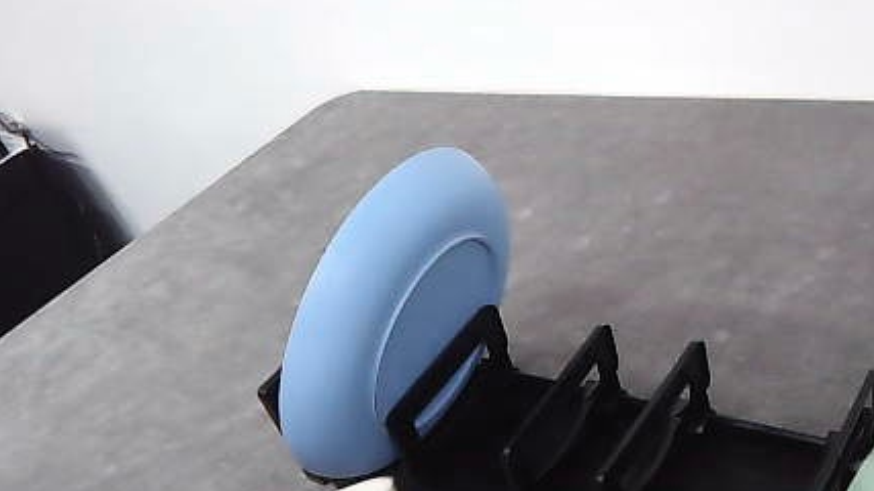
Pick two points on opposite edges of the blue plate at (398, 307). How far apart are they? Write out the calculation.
Physical size ≈ 18.4 cm
Opposite edges: (293, 454), (484, 168)
Size in the image = √((484 - 293)² + (454 - 168)²) = 344 px
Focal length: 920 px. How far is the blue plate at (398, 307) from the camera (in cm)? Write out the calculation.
Distance = focal length · physical size / size in the image = 920 · 18.4 / 344 = 49.2 cm
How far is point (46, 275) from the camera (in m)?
1.745
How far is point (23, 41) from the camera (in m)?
1.526
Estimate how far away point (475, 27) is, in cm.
93.5
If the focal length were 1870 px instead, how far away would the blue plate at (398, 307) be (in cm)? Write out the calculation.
Distance = focal length · physical size / size in the image = 1870 · 18.4 / 344 = 100.0 cm
